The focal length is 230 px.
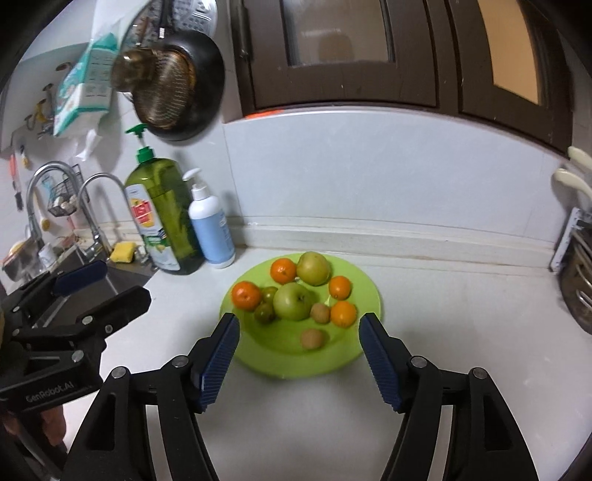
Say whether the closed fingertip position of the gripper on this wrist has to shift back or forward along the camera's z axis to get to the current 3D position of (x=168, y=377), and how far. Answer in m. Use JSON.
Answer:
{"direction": "back", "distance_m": 0.066}

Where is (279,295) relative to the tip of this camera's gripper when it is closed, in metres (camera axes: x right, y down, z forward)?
(-0.027, 0.016, 0.158)

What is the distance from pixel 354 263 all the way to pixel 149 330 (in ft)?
1.22

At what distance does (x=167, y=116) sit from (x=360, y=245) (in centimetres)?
42.2

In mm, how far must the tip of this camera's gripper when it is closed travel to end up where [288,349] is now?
157

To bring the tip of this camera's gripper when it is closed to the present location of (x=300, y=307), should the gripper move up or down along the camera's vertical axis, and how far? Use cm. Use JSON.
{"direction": "down", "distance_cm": 2.9}

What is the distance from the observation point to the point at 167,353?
0.27 metres

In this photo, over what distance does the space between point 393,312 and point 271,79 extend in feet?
1.46

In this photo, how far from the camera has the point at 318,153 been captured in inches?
13.25

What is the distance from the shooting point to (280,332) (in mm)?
286

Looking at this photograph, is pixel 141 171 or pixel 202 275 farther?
pixel 202 275

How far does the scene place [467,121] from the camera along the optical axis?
0.829ft

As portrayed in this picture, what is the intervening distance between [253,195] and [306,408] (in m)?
0.36

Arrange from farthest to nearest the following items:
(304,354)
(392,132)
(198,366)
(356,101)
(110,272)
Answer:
(110,272) → (356,101) → (392,132) → (304,354) → (198,366)

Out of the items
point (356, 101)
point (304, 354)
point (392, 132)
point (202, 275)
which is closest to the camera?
point (304, 354)

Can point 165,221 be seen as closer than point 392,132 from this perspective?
No

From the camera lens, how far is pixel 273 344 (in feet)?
0.89

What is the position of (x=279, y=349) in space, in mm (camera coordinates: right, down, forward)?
(-25, 117, 264)

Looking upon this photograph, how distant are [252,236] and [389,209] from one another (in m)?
0.27

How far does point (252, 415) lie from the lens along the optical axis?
19.9cm

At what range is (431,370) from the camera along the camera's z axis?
0.07 m

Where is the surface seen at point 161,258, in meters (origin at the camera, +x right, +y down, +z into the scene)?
(-0.268, 0.007, 0.385)

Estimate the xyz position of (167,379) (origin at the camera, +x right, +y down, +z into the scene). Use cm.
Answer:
(-4.7, 4.5, 6.3)

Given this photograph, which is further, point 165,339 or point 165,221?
point 165,221

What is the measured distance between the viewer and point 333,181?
1.178 feet

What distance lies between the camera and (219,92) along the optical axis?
28.8 cm

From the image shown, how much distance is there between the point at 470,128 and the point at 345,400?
412 mm
